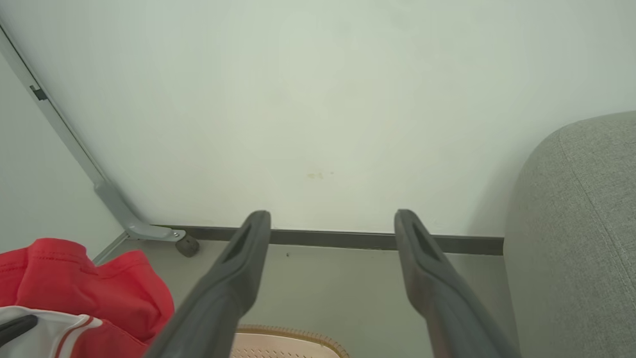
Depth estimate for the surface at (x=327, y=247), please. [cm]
75.9 cm
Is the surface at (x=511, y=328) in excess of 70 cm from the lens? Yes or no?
no
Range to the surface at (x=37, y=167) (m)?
0.774 m
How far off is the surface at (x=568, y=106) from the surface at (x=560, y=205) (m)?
0.207 m
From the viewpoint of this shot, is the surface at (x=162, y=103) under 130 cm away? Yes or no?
yes
